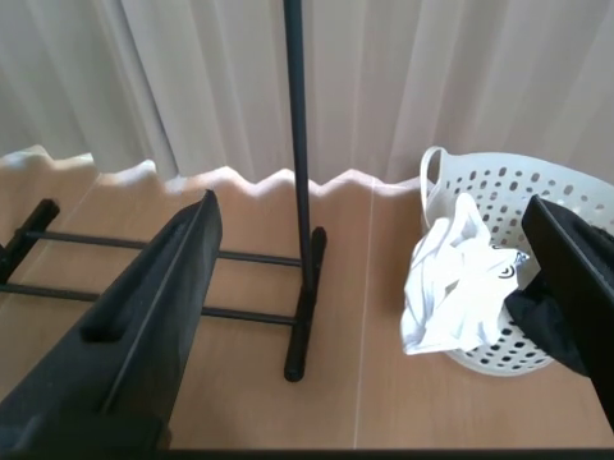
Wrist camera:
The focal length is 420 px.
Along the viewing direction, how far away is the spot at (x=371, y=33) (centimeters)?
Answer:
Its depth is about 91.5 cm.
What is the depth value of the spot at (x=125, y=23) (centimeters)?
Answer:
It's 91.7 cm away.
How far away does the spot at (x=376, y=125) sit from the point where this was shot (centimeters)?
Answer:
About 107.6 cm.
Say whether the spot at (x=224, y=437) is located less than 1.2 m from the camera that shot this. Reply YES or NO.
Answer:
YES
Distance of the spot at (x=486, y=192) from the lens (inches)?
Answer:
Close to 35.5 in.
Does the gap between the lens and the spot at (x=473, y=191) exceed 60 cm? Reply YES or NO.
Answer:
YES
